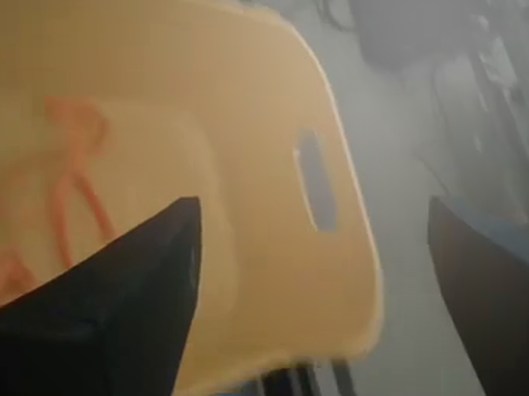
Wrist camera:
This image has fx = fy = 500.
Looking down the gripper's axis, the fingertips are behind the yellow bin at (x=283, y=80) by 14 centimetres.
